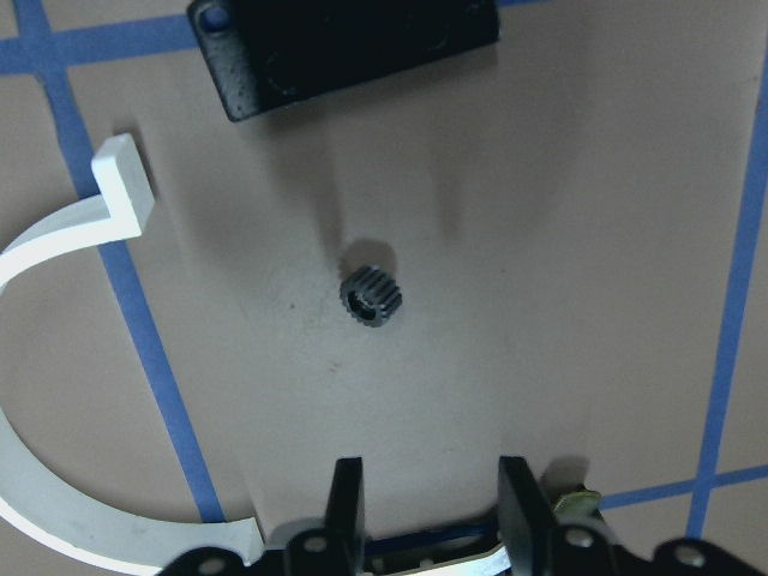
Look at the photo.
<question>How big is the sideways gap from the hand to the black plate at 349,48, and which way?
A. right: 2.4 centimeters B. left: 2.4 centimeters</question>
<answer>B. left: 2.4 centimeters</answer>
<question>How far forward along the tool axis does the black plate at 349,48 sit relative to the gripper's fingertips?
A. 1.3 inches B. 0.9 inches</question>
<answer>B. 0.9 inches</answer>
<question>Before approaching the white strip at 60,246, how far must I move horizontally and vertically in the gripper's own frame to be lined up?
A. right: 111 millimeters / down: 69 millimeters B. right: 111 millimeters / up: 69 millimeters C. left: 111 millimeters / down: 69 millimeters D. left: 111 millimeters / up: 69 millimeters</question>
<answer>D. left: 111 millimeters / up: 69 millimeters</answer>
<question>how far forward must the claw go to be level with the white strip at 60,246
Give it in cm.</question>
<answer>1.4 centimeters</answer>
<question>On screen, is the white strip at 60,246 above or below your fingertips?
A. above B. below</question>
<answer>A. above</answer>
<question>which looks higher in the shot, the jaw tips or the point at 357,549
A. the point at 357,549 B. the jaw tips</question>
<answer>B. the jaw tips</answer>
